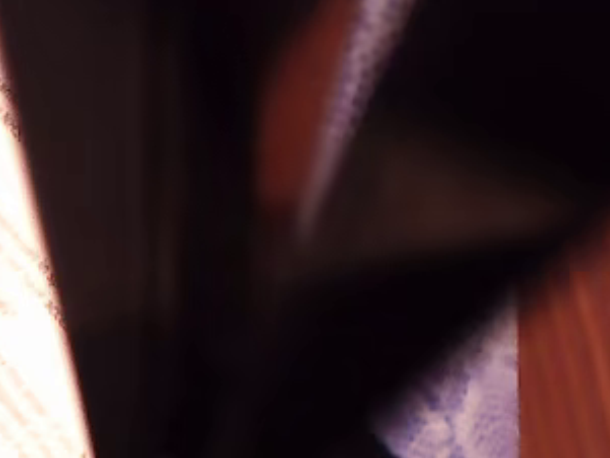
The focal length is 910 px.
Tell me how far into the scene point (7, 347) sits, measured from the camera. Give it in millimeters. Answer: 212 mm
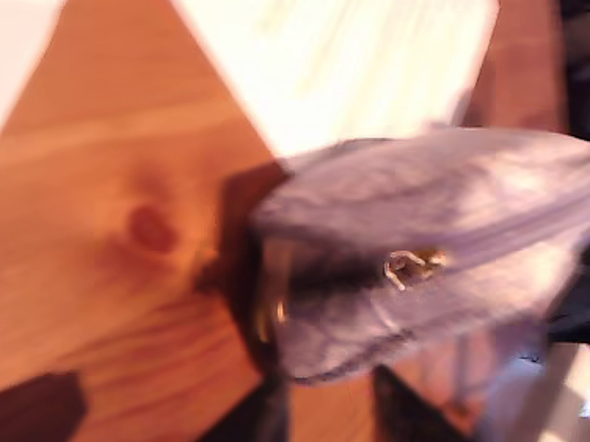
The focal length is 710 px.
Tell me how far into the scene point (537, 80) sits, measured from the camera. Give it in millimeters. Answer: 474 mm
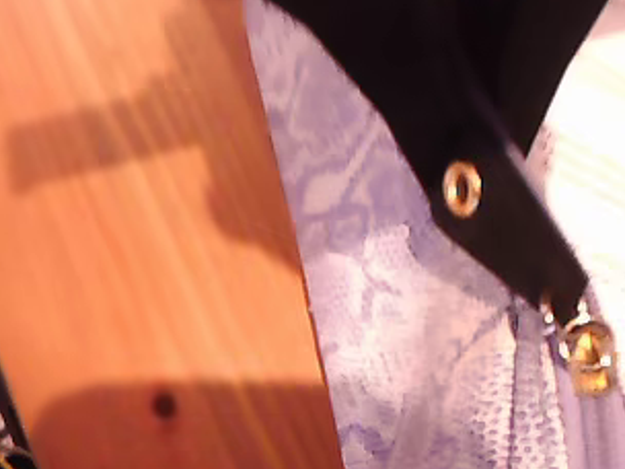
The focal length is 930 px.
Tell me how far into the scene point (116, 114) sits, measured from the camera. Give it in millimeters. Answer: 269 mm
